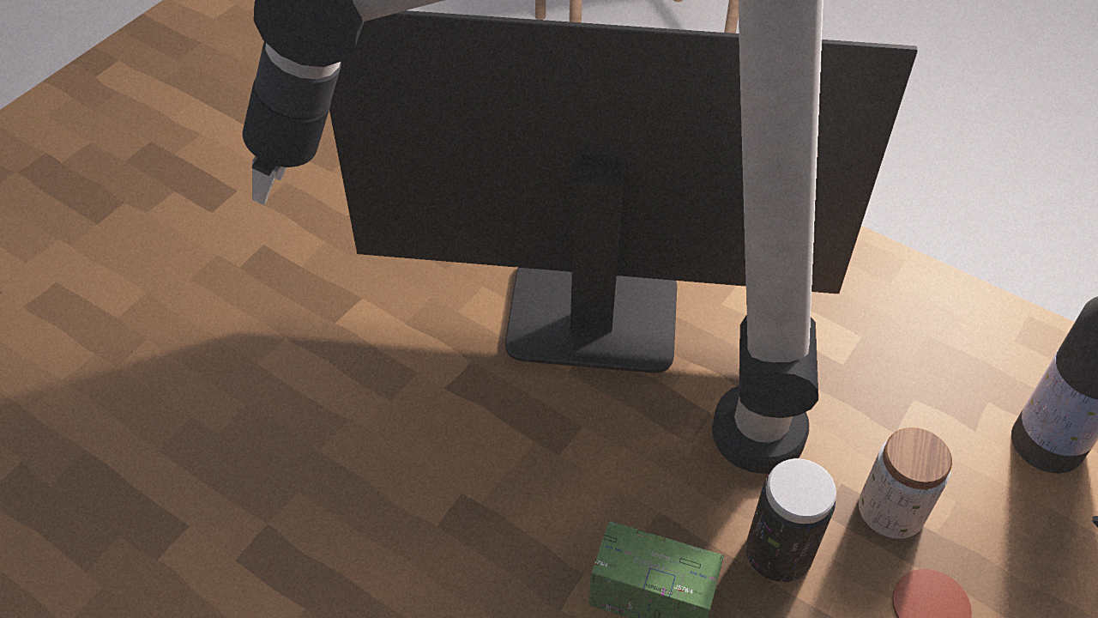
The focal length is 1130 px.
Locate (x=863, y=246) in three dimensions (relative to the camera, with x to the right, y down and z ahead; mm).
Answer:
(442, -87, 1587)

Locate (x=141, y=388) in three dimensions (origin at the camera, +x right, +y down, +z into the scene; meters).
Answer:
(-0.516, 0.101, 1.430)

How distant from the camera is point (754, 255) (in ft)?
3.632

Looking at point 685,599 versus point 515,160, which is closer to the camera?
point 685,599

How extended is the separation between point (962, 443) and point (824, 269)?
0.272 meters

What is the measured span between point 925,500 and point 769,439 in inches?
7.55

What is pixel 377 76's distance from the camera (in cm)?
121.6

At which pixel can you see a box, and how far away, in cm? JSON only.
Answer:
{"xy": [652, 576], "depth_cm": 118.5}

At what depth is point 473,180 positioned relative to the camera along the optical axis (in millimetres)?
1324

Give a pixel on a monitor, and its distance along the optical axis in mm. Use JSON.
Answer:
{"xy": [588, 166], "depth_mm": 1286}

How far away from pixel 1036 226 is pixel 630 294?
1.426m

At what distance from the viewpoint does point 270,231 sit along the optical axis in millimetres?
1600

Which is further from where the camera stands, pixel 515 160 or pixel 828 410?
pixel 828 410

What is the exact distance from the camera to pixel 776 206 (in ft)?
3.401

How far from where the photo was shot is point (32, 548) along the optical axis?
129.1cm

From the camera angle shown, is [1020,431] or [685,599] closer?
[685,599]

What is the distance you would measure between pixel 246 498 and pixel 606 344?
485mm

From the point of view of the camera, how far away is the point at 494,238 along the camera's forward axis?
139.9 centimetres

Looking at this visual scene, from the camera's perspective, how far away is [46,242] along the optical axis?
158.4 centimetres
